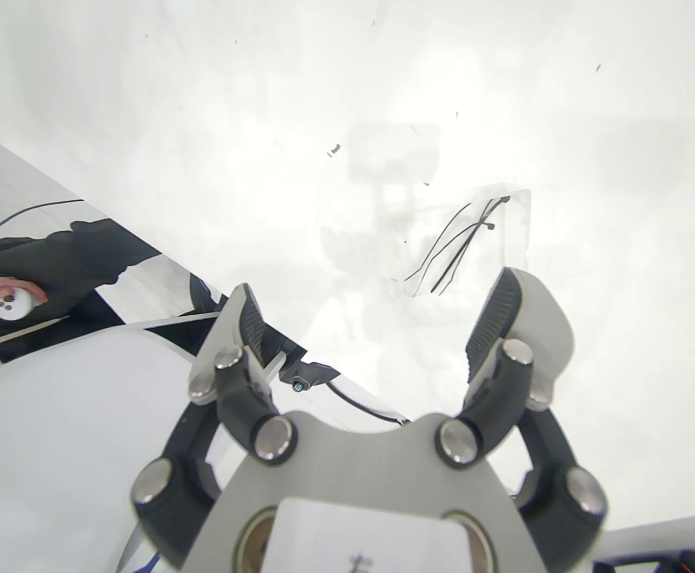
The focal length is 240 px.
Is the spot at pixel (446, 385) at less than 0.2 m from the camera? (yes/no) No
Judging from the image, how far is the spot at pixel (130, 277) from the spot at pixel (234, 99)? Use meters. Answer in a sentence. Measured in 3D, the distance from the spot at pixel (130, 277) to the spot at pixel (234, 99) is 1.735 m.
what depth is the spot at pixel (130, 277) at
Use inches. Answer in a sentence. From the lens, the spot at pixel (130, 277) is about 54.4 in away.
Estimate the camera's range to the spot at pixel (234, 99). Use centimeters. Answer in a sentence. The camera is separated from the spot at pixel (234, 99) by 19.1 cm.
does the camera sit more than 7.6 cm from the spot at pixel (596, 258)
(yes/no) Yes
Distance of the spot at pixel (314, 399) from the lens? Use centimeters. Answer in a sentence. The distance between the lens and the spot at pixel (314, 399) is 140.3 cm.
